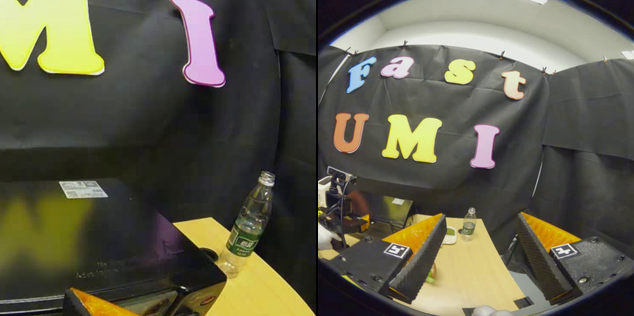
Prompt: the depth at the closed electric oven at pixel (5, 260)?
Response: Roughly 0.142 m from the viewpoint.

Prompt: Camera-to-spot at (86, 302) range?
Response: That's 0.114 m.

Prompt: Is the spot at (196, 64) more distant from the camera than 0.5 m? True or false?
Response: true

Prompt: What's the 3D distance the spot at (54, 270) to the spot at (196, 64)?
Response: Estimated: 0.613 m.

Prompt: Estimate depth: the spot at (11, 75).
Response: Estimated at 0.407 m.

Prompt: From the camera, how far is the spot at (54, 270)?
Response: Looks like 0.148 m.

